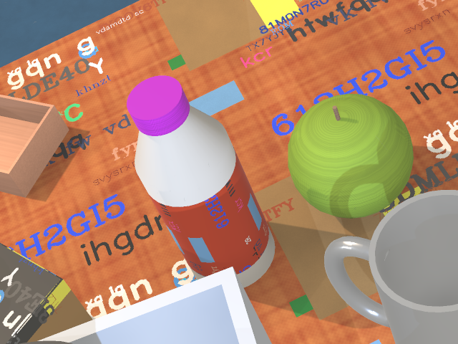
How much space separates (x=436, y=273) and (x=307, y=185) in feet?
0.321

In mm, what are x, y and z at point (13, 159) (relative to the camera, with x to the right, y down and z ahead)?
(-151, -9, 774)

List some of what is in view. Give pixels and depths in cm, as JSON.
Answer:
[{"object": "mug", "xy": [408, 269], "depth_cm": 55.7}]

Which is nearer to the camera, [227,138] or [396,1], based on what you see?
[227,138]

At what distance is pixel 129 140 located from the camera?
0.758 metres

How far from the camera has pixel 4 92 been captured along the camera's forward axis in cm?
82.6

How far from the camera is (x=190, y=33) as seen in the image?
2.649 feet

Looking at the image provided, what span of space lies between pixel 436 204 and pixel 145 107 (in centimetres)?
15.4

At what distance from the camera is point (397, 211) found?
523 mm

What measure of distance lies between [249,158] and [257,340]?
0.774 ft

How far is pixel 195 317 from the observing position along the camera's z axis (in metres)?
0.527

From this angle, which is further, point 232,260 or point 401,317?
point 232,260

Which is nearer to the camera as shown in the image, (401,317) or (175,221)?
(401,317)

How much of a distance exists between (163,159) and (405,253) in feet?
0.437

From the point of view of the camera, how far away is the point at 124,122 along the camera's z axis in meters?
0.770

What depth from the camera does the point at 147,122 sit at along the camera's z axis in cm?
55.8

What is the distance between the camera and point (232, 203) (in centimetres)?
60.5

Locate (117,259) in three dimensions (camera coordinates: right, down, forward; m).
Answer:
(-0.071, 0.055, 0.697)
